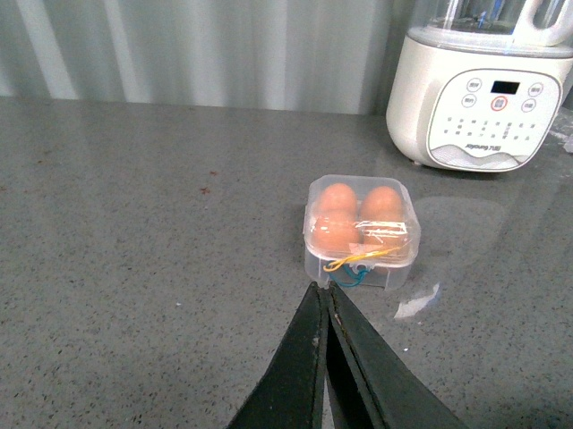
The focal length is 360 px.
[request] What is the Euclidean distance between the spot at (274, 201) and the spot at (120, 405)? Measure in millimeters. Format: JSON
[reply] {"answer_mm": 269}
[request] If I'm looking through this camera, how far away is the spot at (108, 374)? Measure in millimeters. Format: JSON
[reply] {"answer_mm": 243}
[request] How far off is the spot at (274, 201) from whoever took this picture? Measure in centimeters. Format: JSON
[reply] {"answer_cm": 43.6}
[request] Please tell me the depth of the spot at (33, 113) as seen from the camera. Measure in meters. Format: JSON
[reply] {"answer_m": 0.653}
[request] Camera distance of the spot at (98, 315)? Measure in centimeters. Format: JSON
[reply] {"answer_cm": 28.3}
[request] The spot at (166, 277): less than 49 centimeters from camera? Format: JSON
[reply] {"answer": true}
